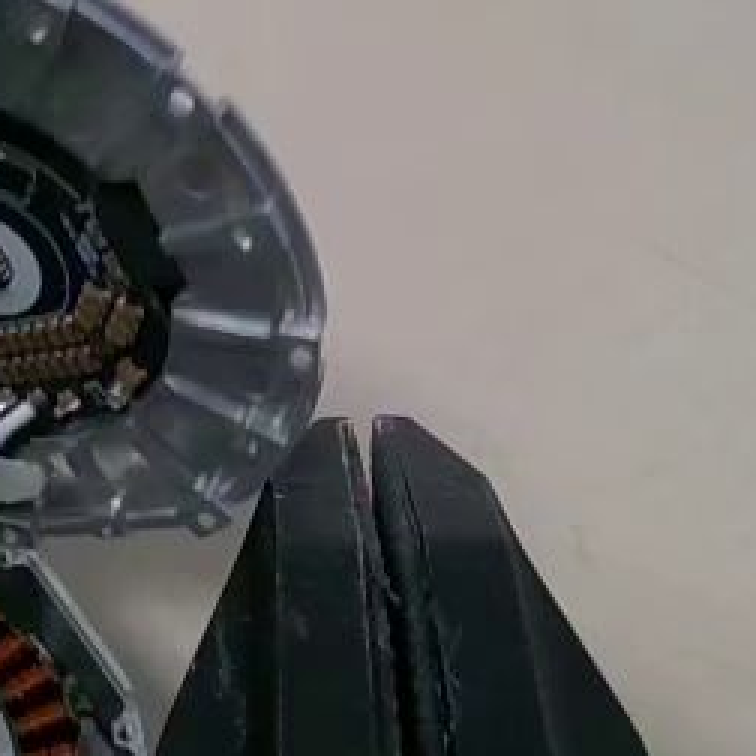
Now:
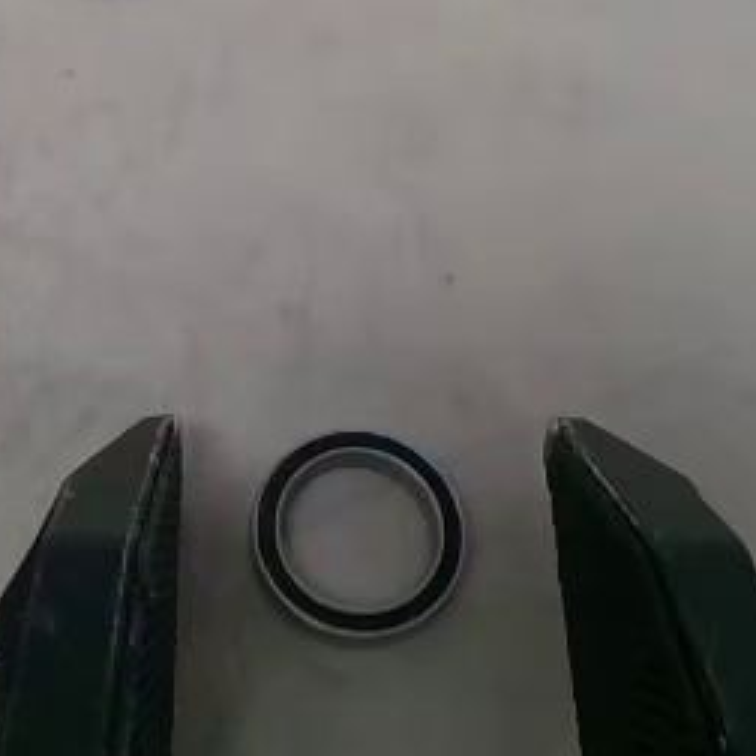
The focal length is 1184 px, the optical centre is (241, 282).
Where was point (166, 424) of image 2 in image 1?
on the gripper
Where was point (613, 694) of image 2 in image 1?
on the gripper
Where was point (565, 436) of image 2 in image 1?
on the gripper
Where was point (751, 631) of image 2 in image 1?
on the gripper
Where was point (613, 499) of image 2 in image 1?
on the gripper
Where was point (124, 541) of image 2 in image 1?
on the gripper
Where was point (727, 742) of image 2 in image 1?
on the gripper
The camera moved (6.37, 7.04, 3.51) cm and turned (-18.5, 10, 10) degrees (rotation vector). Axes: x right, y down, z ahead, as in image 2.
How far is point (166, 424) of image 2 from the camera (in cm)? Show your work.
Same point in image 1: it moves with the camera, so can't triangulate
Depth: about 9.3 cm
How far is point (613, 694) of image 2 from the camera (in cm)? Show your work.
Same point in image 1: it moves with the camera, so can't triangulate
Depth: about 8.2 cm
